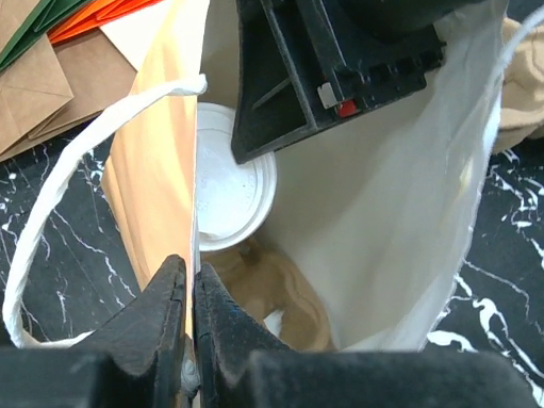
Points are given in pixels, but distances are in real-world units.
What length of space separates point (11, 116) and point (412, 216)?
1.073 feet

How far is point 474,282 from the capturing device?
0.42 metres

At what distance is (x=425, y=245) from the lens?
247mm

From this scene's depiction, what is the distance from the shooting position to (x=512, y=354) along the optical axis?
0.41 meters

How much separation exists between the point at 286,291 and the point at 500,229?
21.2 cm

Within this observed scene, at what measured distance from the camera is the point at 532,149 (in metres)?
0.47

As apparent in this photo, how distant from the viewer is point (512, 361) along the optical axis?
0.40m

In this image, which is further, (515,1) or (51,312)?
(515,1)

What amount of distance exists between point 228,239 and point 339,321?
0.12 metres

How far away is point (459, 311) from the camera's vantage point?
0.41m

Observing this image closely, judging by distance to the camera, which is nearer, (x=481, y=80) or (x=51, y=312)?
(x=481, y=80)

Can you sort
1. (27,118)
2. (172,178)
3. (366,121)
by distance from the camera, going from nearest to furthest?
(172,178)
(366,121)
(27,118)

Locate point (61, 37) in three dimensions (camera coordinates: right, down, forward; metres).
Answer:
(-0.192, -0.152, 0.398)

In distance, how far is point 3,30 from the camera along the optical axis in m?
0.37

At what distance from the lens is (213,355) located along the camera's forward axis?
7.6 centimetres

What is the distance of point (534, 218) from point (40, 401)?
0.48 meters

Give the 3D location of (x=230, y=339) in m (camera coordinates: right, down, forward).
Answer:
(-0.008, 0.025, 0.084)

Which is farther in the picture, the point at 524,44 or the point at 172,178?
the point at 524,44

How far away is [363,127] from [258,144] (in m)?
0.06

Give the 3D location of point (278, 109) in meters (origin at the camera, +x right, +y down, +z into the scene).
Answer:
(0.002, -0.045, 0.222)

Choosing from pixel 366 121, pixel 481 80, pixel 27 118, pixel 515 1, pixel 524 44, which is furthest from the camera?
pixel 515 1

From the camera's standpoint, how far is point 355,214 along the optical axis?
11.40 inches

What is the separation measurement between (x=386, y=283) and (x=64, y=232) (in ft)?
0.90
